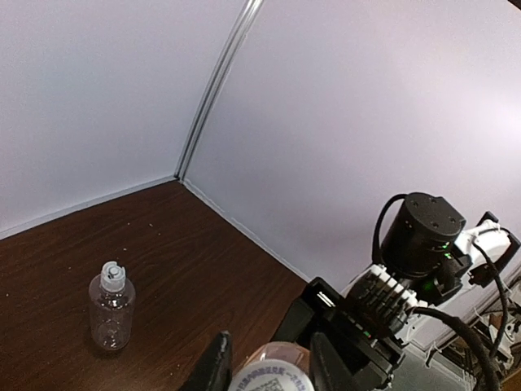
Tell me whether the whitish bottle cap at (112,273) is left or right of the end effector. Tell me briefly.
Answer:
From what I can see, left.
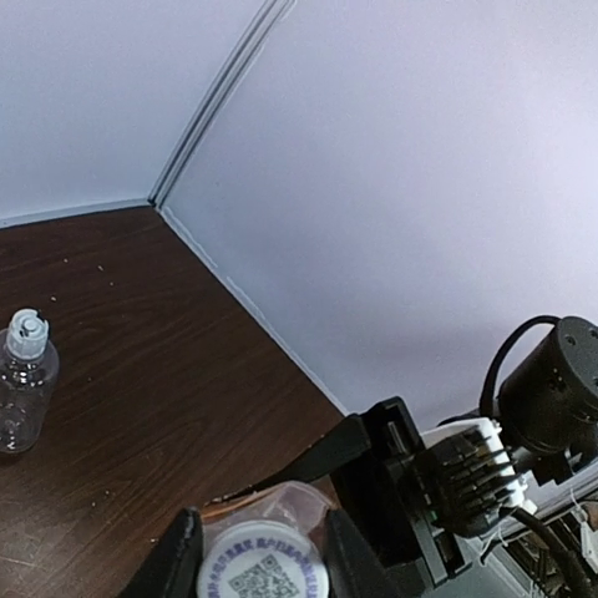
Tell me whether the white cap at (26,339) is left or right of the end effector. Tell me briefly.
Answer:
From what I can see, left.
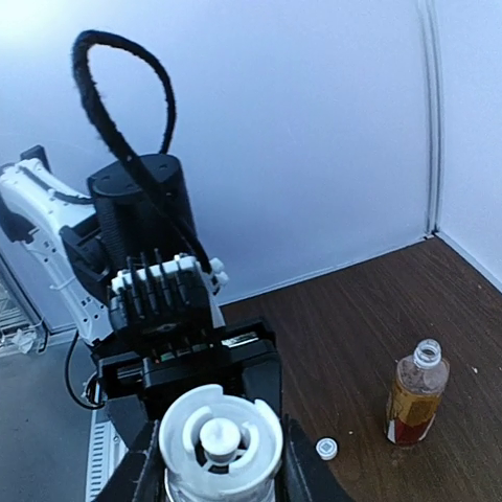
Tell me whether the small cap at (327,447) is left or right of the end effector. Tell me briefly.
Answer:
From what I can see, right.
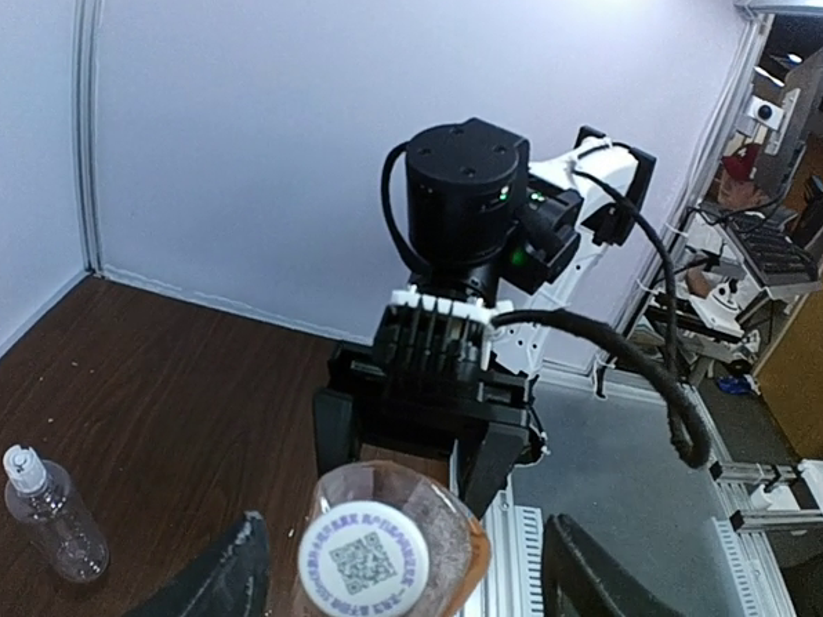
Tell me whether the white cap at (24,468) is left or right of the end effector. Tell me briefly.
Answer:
From what I can see, left.
